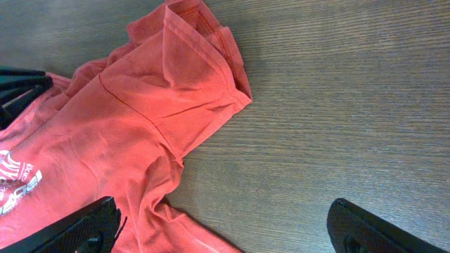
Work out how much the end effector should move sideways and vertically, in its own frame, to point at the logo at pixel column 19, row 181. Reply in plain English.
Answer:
To center the logo at pixel column 19, row 181 on the tool axis, the gripper moves 10.7 inches to the left and 4.8 inches down.
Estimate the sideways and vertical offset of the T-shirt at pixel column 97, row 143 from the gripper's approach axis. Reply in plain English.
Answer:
In the gripper frame, pointing the fingers straight at the T-shirt at pixel column 97, row 143 calls for a shift of 5.6 inches to the left and 2.0 inches down.
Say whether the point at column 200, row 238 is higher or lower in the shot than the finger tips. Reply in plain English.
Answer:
In the shot, the point at column 200, row 238 appears lower than the finger tips.
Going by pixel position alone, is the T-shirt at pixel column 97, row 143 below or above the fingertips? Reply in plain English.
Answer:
The T-shirt at pixel column 97, row 143 appears above the fingertips in the photo.
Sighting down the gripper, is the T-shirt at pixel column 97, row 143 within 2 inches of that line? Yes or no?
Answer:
No
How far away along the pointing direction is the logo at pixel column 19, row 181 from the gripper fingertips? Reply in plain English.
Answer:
In the gripper's forward direction, the gap from the tips to the logo at pixel column 19, row 181 measures 6.6 inches.
